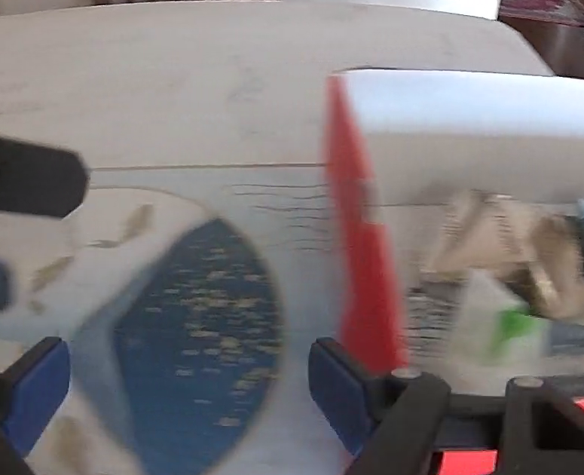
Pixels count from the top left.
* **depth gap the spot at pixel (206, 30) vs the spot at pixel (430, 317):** 27 centimetres
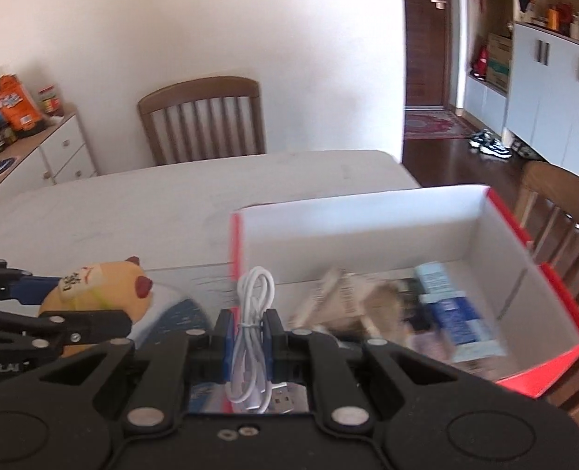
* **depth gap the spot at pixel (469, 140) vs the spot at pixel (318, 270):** 192 centimetres
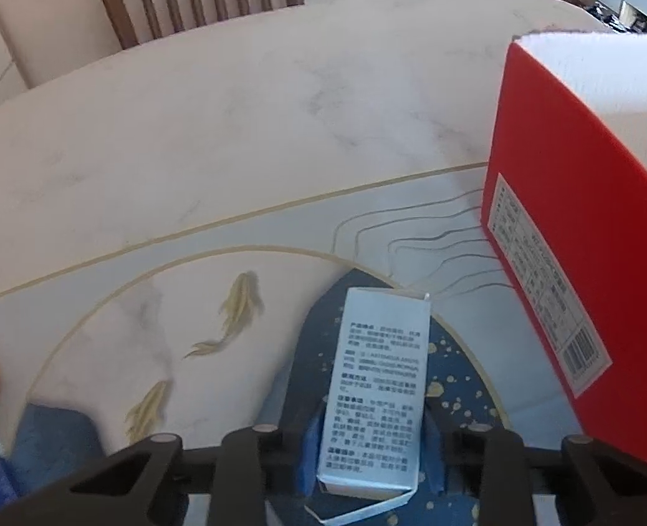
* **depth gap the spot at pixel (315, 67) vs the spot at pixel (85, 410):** 15 centimetres
